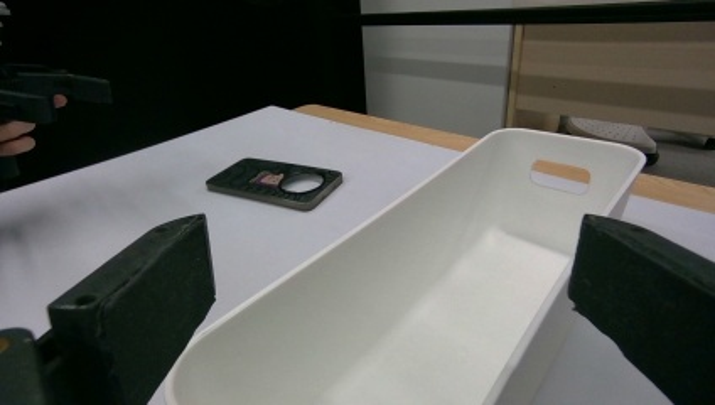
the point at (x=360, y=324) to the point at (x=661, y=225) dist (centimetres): 27.7
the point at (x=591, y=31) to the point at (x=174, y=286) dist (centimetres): 150.3
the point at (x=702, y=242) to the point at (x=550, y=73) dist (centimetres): 124.8
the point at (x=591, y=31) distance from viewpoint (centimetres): 119.9
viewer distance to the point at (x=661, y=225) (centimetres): 30.7
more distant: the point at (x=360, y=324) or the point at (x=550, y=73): point at (x=550, y=73)
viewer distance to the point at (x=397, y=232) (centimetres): 21.7
